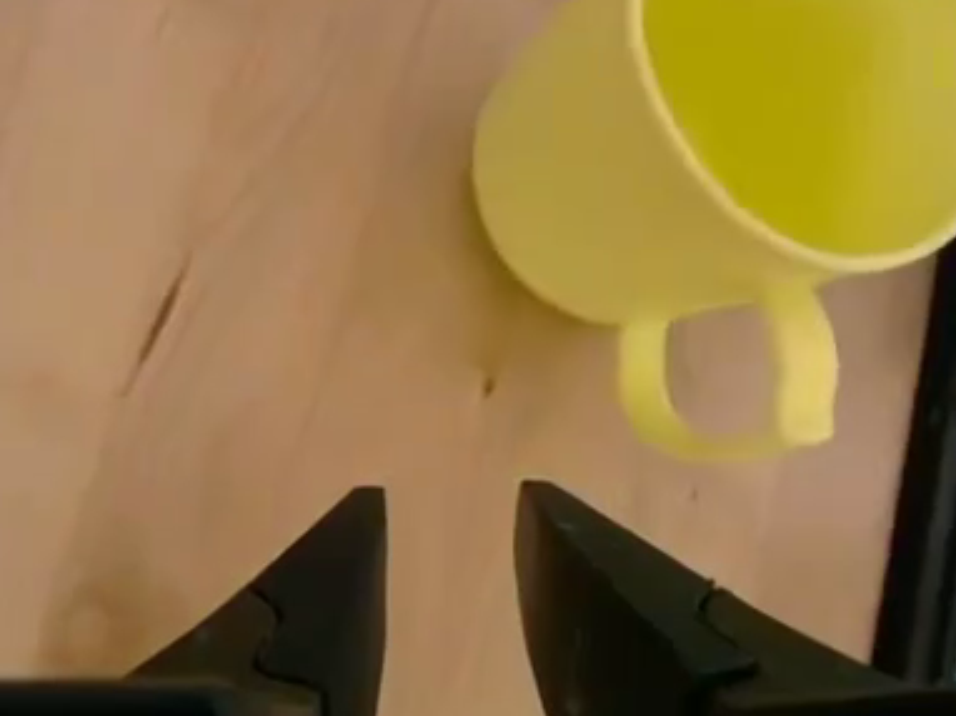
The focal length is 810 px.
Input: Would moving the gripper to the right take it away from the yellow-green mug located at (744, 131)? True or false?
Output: False.
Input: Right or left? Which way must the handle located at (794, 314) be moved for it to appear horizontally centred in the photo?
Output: left
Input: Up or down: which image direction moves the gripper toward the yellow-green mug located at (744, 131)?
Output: up
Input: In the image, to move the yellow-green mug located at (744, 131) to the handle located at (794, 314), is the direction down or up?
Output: down
